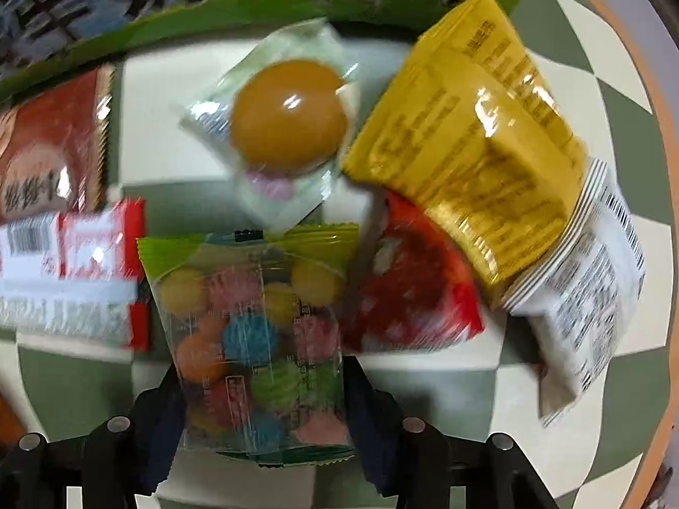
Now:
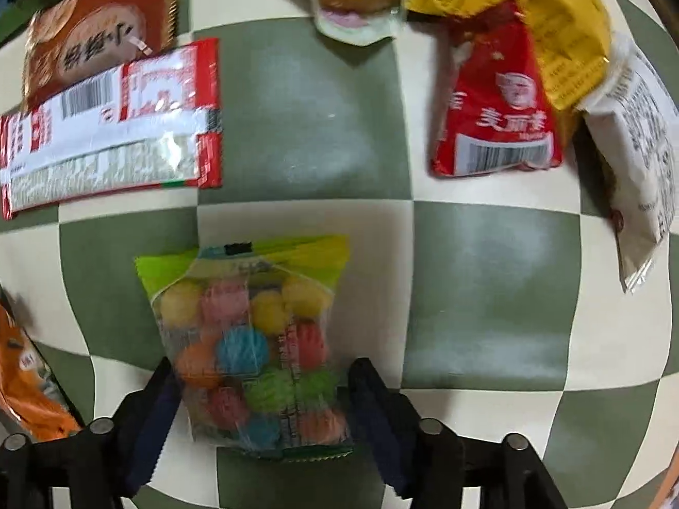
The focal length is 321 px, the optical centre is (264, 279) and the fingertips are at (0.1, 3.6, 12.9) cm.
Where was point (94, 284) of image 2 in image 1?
[55, 407]
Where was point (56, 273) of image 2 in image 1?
[20, 387]
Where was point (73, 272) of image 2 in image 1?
[36, 392]
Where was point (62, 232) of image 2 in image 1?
[21, 352]
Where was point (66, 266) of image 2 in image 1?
[29, 386]
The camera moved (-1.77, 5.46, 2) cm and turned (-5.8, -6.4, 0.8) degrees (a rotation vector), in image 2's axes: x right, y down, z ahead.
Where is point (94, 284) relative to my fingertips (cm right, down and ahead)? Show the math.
In image 1: (55, 407)
Lens distortion: too large to triangulate
Depth ~ 13.7 cm
Right of the camera ~ -8.1 cm
Down from the camera ~ 0.2 cm
Offset = (right, down, depth) - fingertips = (-8.1, 0.2, 13.7) - (0.1, 3.6, 12.9) = (-8.2, -3.4, 0.8) cm
Between the fingers? no
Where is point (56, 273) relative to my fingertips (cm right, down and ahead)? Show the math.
In image 1: (20, 387)
Lens distortion: too large to triangulate
Depth ~ 14.3 cm
Right of the camera ~ -11.0 cm
Down from the camera ~ -0.3 cm
Offset = (right, down, depth) - fingertips = (-11.0, -0.3, 14.3) - (0.1, 3.6, 12.9) = (-11.1, -3.9, 1.4) cm
Between the fingers? no
